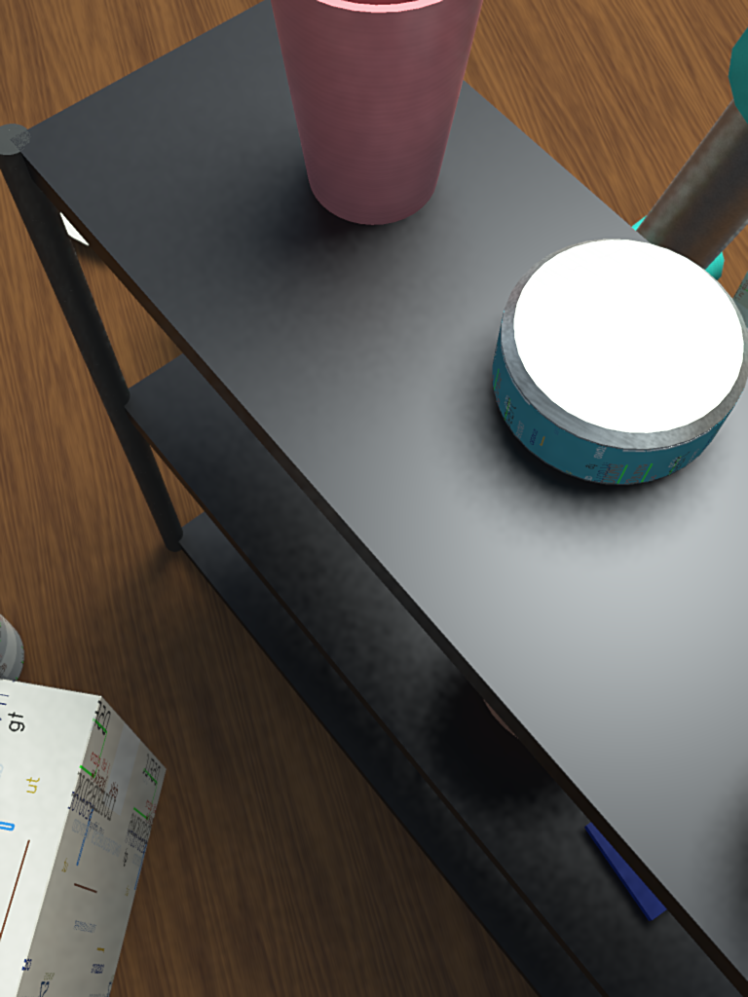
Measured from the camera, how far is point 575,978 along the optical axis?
0.681 metres

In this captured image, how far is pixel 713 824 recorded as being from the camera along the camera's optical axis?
1.050ft

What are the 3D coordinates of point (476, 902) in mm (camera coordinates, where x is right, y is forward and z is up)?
(69, 700, -270)

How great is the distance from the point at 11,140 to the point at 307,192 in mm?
125

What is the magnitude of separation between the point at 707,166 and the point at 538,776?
1.157ft

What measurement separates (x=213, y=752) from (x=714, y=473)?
1.610 ft

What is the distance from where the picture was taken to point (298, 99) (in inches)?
14.50

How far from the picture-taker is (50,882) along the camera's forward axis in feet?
1.716

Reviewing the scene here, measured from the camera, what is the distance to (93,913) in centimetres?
61.4

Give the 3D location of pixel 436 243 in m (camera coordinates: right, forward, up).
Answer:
(0.025, 0.412, 0.100)

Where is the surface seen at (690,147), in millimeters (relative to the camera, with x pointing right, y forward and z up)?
(303, 1003, 337)

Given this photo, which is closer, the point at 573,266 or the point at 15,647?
the point at 573,266

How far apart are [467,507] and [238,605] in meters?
0.449

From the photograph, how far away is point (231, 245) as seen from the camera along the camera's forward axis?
1.344 feet

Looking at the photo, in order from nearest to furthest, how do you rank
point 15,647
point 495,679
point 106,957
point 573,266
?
point 495,679 → point 573,266 → point 106,957 → point 15,647

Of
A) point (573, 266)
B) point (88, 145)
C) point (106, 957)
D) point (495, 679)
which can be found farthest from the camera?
point (106, 957)

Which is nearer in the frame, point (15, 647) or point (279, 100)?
point (279, 100)

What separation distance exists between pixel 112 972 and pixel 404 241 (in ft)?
1.729

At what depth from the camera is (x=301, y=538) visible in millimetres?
583

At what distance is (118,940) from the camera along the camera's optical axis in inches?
27.06

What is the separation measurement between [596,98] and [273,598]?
603 mm

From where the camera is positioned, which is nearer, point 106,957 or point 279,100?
point 279,100

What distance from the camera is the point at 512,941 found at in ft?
2.263
